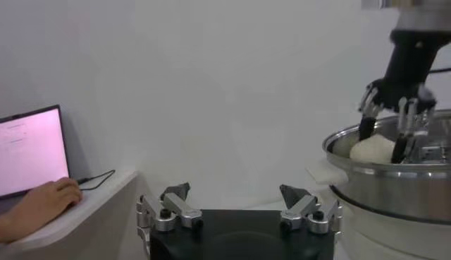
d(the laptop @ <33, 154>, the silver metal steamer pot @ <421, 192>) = 0.932 m
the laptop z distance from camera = 0.706 m
